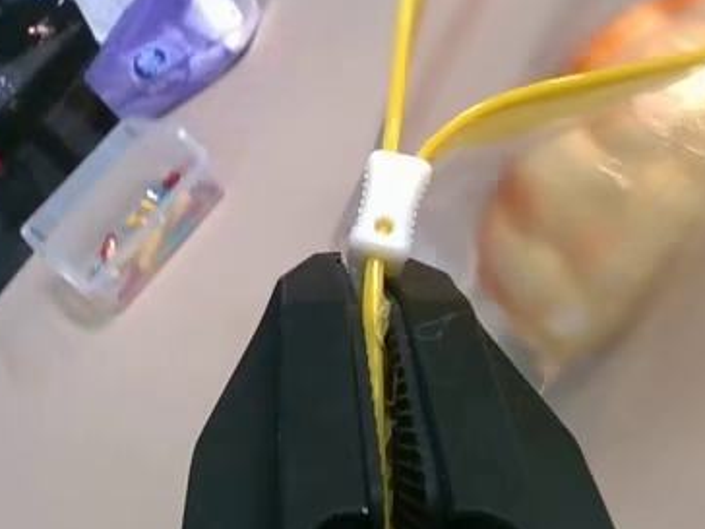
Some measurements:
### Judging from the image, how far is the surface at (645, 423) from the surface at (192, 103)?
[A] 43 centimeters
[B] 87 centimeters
[A] 43 centimeters

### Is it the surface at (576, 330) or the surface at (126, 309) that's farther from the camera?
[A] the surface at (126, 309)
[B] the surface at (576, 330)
[A] the surface at (126, 309)

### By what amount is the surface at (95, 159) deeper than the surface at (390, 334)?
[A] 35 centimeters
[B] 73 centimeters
[A] 35 centimeters

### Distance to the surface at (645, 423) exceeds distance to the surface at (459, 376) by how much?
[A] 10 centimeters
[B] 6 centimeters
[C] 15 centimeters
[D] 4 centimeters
[A] 10 centimeters

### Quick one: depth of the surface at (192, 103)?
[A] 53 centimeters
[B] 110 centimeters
[A] 53 centimeters

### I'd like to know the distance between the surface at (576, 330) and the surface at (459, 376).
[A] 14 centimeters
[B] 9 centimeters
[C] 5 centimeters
[B] 9 centimeters

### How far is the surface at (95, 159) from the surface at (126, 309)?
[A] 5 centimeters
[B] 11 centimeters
[B] 11 centimeters

